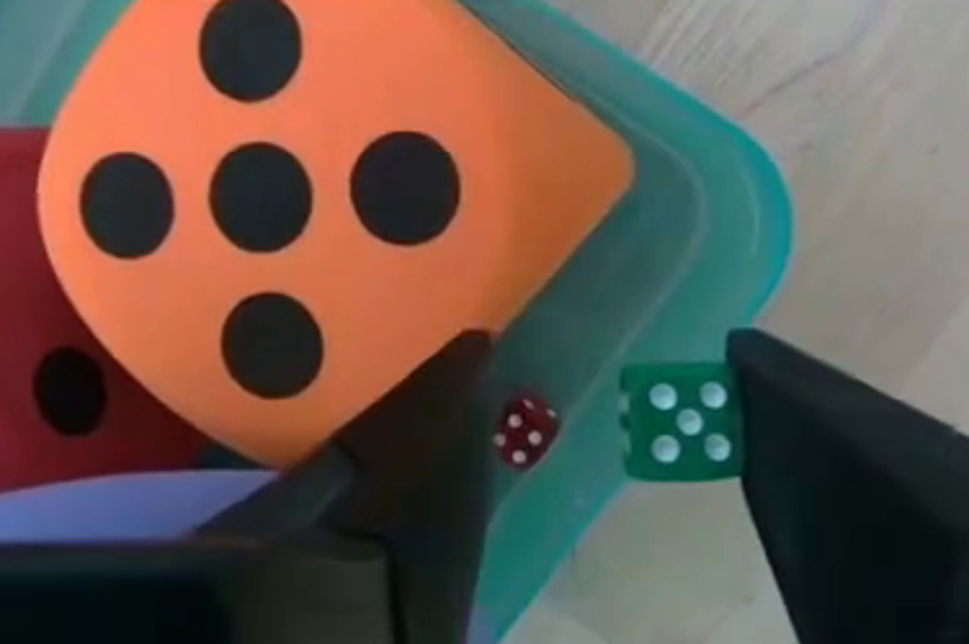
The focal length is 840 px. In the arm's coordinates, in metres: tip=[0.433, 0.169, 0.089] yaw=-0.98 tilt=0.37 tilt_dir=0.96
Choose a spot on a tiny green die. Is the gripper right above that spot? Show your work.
Tiny green die: pixel (681, 416)
Going straight down, the gripper lands at: (629, 289)
Gap right in the image ≈ 0.009 m
Gap up in the image ≈ -0.006 m
Image right, in the arm's axes = (cos(yaw), sin(yaw)) = (cos(-0.98), sin(-0.98)) = (0.557, -0.830)
Image up, in the arm's axes = (-sin(yaw), cos(yaw)) = (0.830, 0.557)
Move = gap right × image right + gap up × image up = 0.009 × (0.557, -0.830) + (-0.006) × (0.830, 0.557) = (0.000, -0.011) m
Goal = tip + move = (0.433, 0.169) + (0.000, -0.011) = (0.433, 0.158) m
Distance to move = √(0.000² + (-0.011)²) = 0.011 m
Lined up (within 0.02 m)? 0.011 < 0.02, so yes
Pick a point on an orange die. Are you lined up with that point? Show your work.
Orange die: pixel (307, 181)
Going straight down, the gripper lands at: (629, 289)
Gap right in the image ≈ -0.045 m
Gap up in the image ≈ 0.023 m
Image right, in the arm's axes = (cos(yaw), sin(yaw)) = (cos(-0.98), sin(-0.98)) = (0.557, -0.830)
Image up, in the arm's axes = (-sin(yaw), cos(yaw)) = (0.830, 0.557)
Move = gap right × image right + gap up × image up = -0.045 × (0.557, -0.830) + 0.023 × (0.830, 0.557) = (-0.006, 0.050) m
Goal = tip + move = (0.433, 0.169) + (-0.006, 0.050) = (0.427, 0.219) m
Distance to move = √((-0.006)² + 0.050²) = 0.050 m
Lined up (within 0.02 m)? 0.050 ≥ 0.02, so no
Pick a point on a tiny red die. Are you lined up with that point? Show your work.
Tiny red die: pixel (527, 428)
Going straight down, the gripper lands at: (629, 289)
Gap right in the image ≈ -0.024 m
Gap up in the image ≈ -0.034 m
Image right, in the arm's axes = (cos(yaw), sin(yaw)) = (cos(-0.98), sin(-0.98)) = (0.557, -0.830)
Image up, in the arm's axes = (-sin(yaw), cos(yaw)) = (0.830, 0.557)
Move = gap right × image right + gap up × image up = -0.024 × (0.557, -0.830) + (-0.034) × (0.830, 0.557) = (-0.042, 0.001) m
Goal = tip + move = (0.433, 0.169) + (-0.042, 0.001) = (0.391, 0.170) m
Distance to move = √((-0.042)² + 0.001²) = 0.042 m
Lined up (within 0.02 m)? 0.042 ≥ 0.02, so no
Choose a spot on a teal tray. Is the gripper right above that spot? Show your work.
Teal tray: pixel (715, 191)
Going straight down, the gripper lands at: (629, 289)
Gap right in the image ≈ 0.020 m
Gap up in the image ≈ 0.023 m
Image right, in the arm's axes = (cos(yaw), sin(yaw)) = (cos(-0.98), sin(-0.98)) = (0.557, -0.830)
Image up, in the arm's axes = (-sin(yaw), cos(yaw)) = (0.830, 0.557)
Move = gap right × image right + gap up × image up = 0.020 × (0.557, -0.830) + 0.023 × (0.830, 0.557) = (0.030, -0.004) m
Goal = tip + move = (0.433, 0.169) + (0.030, -0.004) = (0.463, 0.165) m
Distance to move = √(0.030² + (-0.004)²) = 0.030 m
Lined up (within 0.02 m)? 0.030 ≥ 0.02, so no
